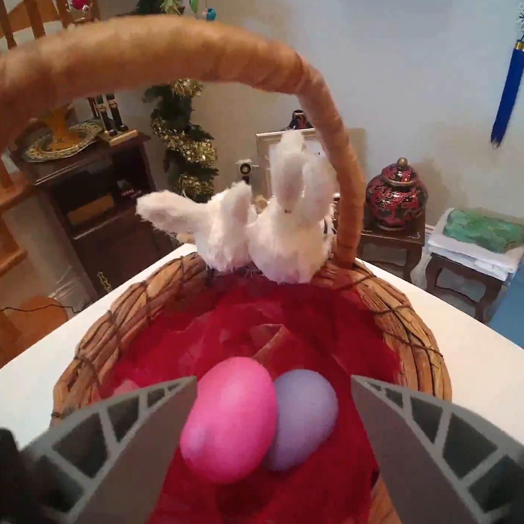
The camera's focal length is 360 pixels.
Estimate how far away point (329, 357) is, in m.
0.241
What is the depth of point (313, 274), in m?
0.243
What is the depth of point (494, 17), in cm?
92.1
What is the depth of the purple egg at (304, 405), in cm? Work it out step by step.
True size ≈ 4.6 cm
Opposite edges: (296, 466), (309, 370)
Apparent size = √((309 - 296)² + (466 - 370)²) = 97 px
Depth = focal length · true size / apparent size = 360 · 4.6 / 97 = 17.1 cm
